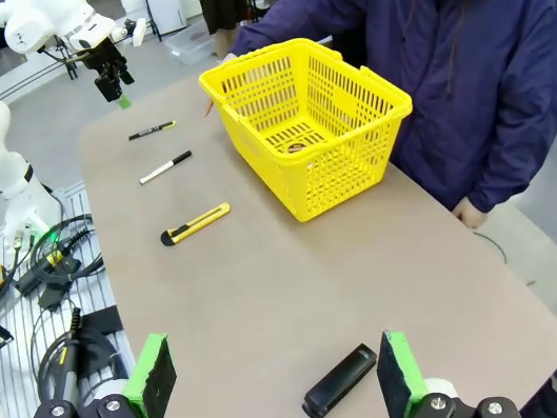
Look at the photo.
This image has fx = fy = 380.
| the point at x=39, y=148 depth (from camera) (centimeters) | 267.0 |
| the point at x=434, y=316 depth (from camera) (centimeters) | 53.3 |
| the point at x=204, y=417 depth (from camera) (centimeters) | 47.3 |
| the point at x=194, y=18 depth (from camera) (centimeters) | 389.2 |
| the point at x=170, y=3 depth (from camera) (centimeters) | 357.2 |
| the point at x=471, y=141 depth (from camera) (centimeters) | 63.6 |
